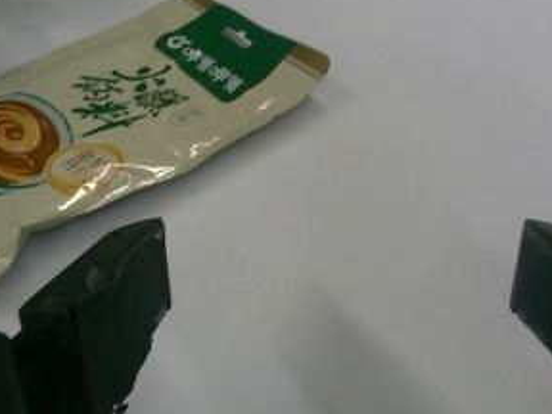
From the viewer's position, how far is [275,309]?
0.153 meters

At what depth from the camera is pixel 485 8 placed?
26.7 centimetres

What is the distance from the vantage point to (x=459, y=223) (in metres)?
0.174

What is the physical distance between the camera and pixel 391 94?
21.9 cm

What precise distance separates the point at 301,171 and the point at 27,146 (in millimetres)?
115

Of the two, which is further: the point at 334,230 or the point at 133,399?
the point at 334,230

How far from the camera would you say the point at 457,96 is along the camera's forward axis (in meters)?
0.219

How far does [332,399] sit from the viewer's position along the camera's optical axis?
0.136 m

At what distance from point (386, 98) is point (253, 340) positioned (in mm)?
142

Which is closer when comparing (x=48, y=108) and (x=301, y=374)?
(x=301, y=374)

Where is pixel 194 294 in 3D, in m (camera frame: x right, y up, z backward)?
(-0.030, -0.033, -0.157)

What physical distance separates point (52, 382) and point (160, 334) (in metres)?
0.087

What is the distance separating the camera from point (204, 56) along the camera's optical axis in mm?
227

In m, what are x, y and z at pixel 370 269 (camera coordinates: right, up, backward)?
(0.038, -0.025, -0.162)

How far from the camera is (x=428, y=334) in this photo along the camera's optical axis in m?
0.147

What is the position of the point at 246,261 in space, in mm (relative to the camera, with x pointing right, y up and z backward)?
(-11, -22, -165)

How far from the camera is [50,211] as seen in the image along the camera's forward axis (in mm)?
164

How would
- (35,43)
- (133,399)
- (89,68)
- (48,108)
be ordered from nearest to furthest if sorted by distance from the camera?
1. (133,399)
2. (48,108)
3. (89,68)
4. (35,43)

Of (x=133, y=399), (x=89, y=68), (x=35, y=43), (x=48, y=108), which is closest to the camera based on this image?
(x=133, y=399)

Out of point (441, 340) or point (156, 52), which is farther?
point (156, 52)

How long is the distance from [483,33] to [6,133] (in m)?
0.263

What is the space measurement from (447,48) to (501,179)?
0.321 feet
